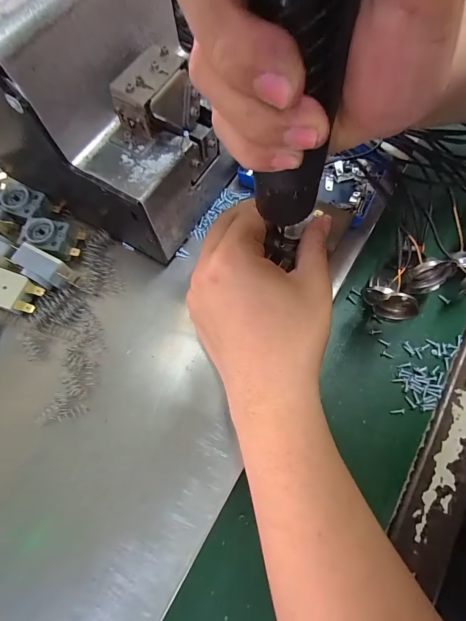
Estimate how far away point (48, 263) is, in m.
0.233
